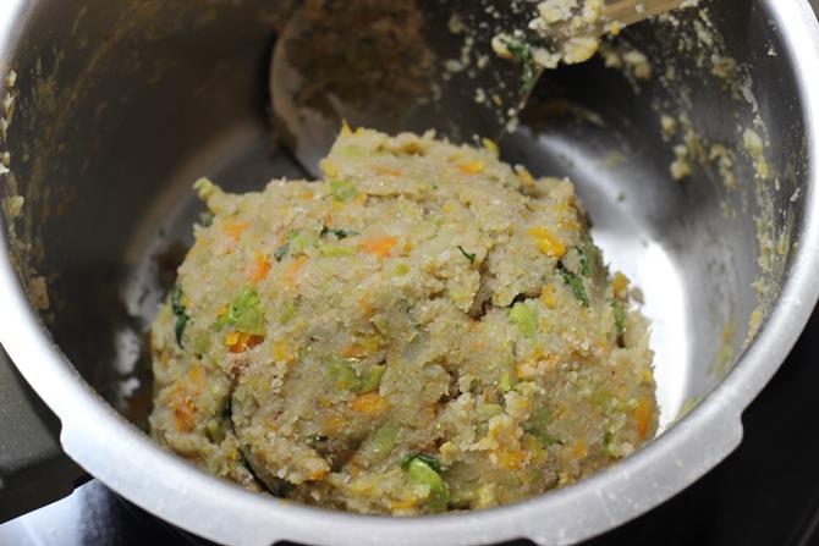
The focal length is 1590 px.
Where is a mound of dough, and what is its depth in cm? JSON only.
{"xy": [400, 336], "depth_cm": 41.7}
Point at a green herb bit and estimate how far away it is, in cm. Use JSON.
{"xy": [179, 312], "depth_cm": 45.1}
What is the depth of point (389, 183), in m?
0.45
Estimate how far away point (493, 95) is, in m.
0.52
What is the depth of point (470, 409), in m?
0.42
